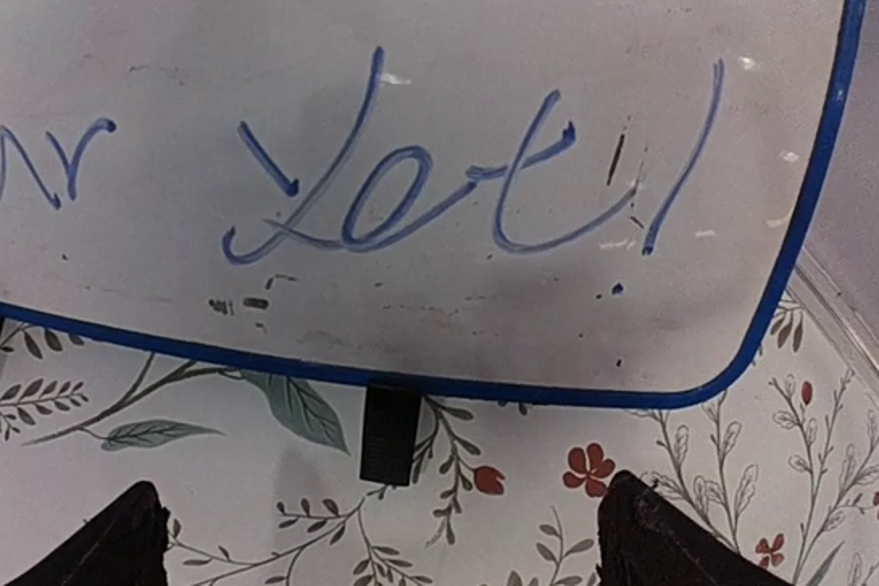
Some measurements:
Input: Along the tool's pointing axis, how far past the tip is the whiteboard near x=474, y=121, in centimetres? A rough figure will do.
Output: 4
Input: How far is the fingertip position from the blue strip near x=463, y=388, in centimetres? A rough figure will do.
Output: 5
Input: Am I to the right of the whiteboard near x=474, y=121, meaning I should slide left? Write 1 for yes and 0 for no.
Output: 0
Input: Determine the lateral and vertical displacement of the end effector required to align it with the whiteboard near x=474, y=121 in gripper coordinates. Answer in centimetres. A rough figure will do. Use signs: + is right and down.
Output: 2, -6
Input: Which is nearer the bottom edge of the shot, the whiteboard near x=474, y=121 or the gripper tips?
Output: the gripper tips
